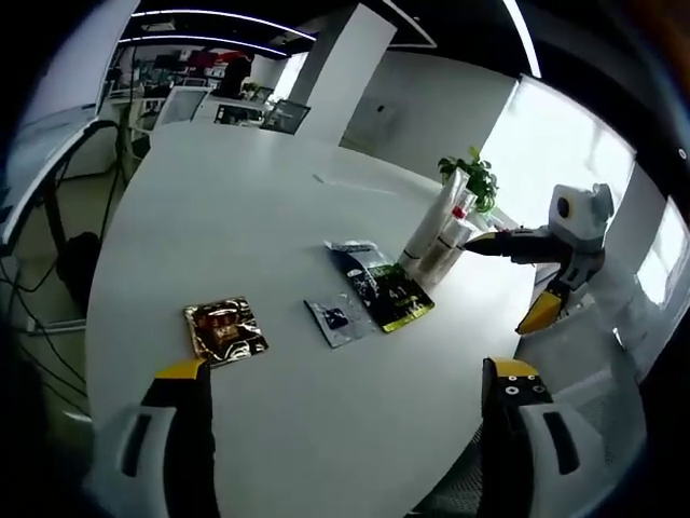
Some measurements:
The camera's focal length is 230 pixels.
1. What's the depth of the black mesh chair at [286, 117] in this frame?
Approximately 1.879 m
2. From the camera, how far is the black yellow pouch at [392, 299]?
Approximately 0.295 m
